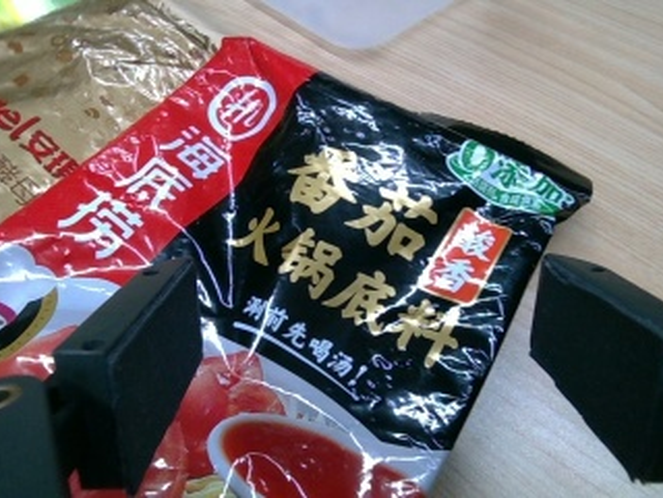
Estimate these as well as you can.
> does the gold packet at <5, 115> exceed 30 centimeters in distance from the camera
No.
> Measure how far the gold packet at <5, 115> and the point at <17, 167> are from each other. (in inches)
1.0 inches.
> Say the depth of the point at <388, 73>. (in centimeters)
22.1 centimeters.
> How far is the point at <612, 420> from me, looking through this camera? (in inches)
2.9 inches.
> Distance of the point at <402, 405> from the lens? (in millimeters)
111 millimeters.
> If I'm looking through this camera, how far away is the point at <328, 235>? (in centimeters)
13.3 centimeters.
